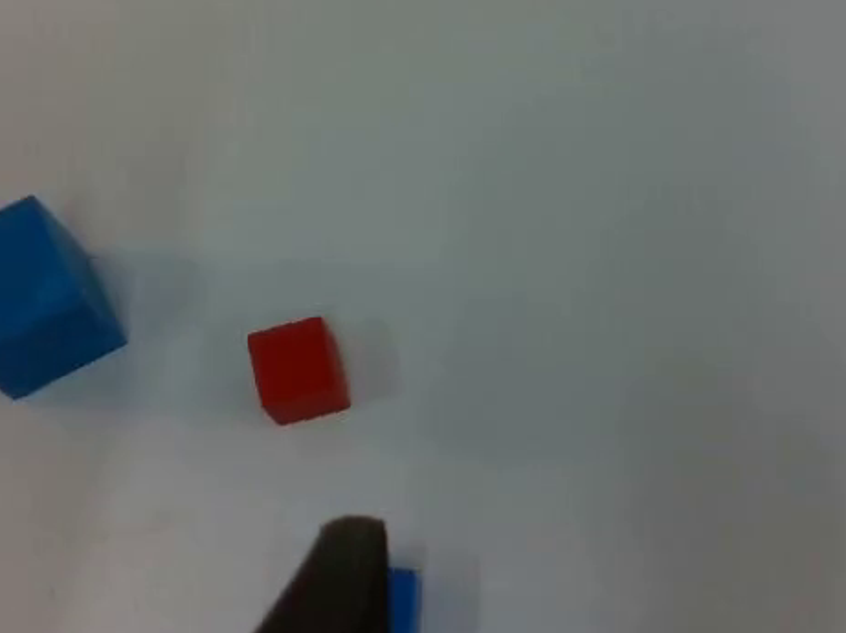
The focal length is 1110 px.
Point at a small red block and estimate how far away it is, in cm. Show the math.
Location: (300, 371)
Opposite edges: (285, 323), (311, 419)
Apparent size = √((311 − 285)² + (419 − 323)²) = 99 px
Actual size ≈ 3.8 cm
Depth = focal length × actual size / apparent size = 1110 × 3.8 / 99 = 42.6 cm
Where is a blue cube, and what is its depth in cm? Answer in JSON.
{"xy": [21, 296], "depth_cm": 40.6}
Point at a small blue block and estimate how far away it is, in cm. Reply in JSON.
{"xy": [406, 610], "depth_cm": 36.9}
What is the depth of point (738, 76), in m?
0.47
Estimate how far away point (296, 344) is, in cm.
41.0
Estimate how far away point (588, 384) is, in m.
0.42
